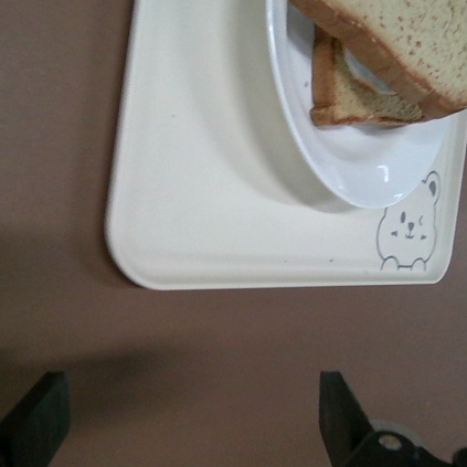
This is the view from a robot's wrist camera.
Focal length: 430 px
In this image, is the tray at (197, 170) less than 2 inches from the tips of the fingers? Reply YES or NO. NO
